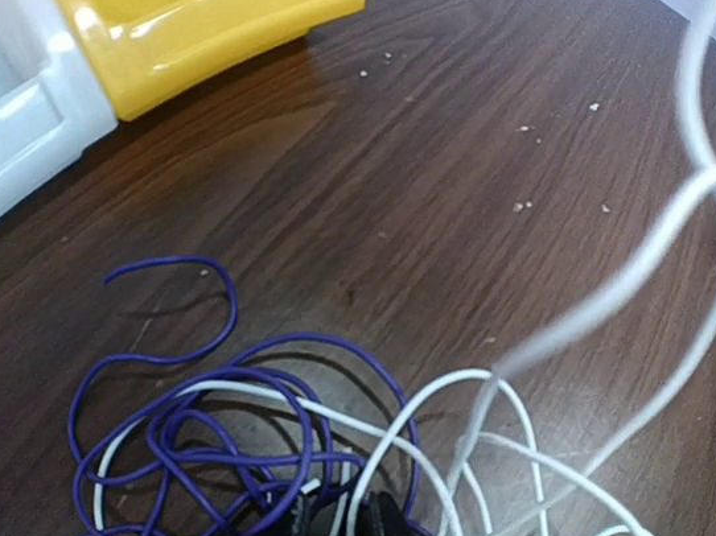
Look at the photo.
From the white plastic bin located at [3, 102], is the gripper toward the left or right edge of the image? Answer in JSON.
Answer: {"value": "right"}
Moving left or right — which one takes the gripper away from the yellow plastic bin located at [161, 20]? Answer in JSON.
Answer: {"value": "right"}
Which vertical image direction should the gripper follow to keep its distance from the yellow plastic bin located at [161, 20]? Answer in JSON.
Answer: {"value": "down"}
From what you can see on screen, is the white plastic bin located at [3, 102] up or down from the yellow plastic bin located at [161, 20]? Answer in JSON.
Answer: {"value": "down"}
